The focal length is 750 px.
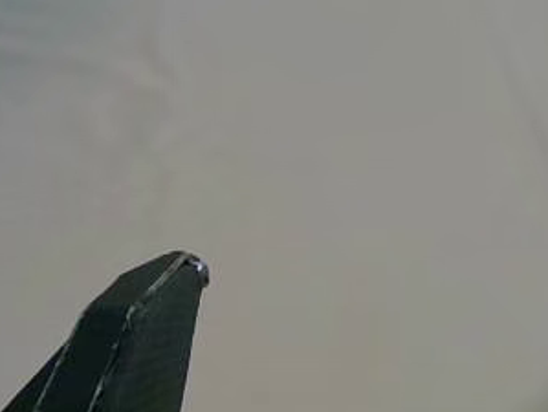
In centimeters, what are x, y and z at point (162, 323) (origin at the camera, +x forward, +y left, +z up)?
(9.5, 1.4, -1.4)

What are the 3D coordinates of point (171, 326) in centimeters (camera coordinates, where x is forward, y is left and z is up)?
(9.9, 1.3, -1.6)

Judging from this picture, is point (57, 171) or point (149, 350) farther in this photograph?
point (57, 171)

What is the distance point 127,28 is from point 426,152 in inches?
9.59

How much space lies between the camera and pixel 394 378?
0.367m

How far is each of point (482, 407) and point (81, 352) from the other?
31.2 centimetres

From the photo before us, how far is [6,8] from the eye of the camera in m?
0.588

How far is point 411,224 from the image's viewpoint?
0.434 m

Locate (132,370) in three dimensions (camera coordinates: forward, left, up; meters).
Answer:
(0.084, 0.015, -0.018)

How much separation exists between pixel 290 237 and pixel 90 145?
144mm

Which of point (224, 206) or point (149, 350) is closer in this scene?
point (149, 350)

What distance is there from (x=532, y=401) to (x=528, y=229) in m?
0.115

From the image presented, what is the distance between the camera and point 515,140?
0.489 meters

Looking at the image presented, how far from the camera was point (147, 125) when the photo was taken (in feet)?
1.613

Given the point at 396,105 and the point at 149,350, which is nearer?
the point at 149,350

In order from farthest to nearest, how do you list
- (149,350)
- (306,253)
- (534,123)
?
(534,123)
(306,253)
(149,350)

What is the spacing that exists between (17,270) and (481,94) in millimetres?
322

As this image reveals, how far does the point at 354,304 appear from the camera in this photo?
39.5cm

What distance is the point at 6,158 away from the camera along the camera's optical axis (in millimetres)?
475

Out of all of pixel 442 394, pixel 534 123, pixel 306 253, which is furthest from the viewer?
pixel 534 123

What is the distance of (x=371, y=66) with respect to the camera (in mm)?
537

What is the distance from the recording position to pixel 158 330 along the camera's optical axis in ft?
0.306

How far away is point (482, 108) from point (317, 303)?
206 mm
